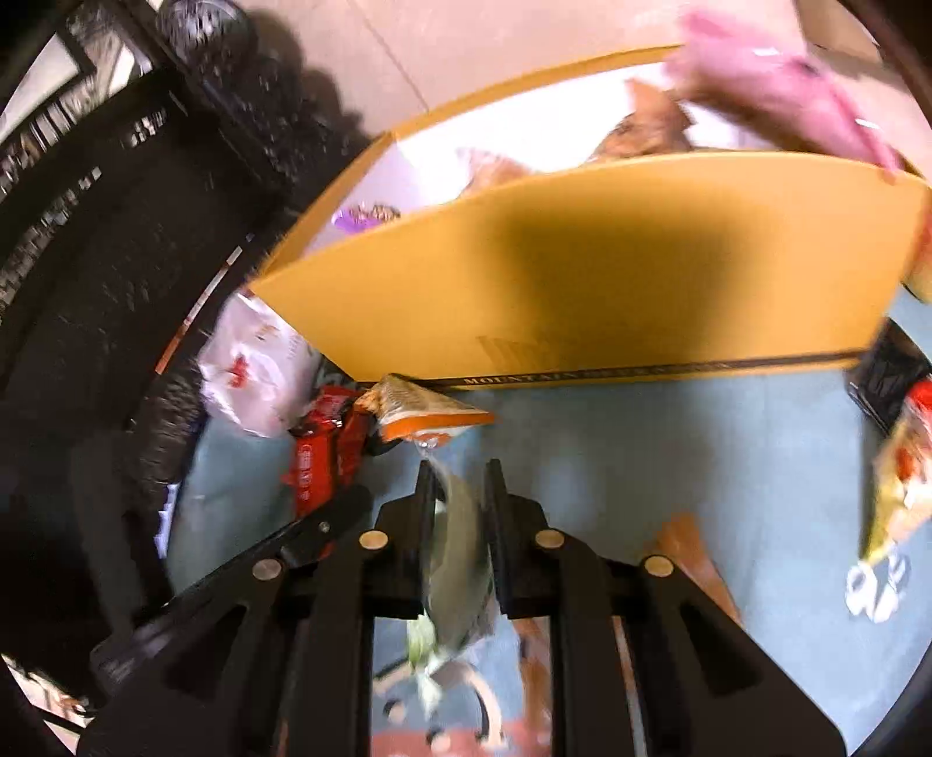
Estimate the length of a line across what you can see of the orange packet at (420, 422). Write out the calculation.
Real size: about 3.0 cm
Edge pixels: (413, 441), (433, 390)
Size in the image = sqrt((433 - 413)^2 + (441 - 390)^2) = 55 px
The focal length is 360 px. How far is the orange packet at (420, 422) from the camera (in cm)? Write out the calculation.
Distance from the camera = focal length * real size / size in the image = 360 * 3.0 / 55 = 19.6 cm
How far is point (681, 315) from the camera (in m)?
0.116
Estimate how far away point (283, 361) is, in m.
0.290
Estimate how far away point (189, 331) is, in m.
0.315
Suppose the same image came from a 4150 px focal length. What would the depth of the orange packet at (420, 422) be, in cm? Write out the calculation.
Distance from the camera = focal length * real size / size in the image = 4150 * 3.0 / 55 = 226.4 cm
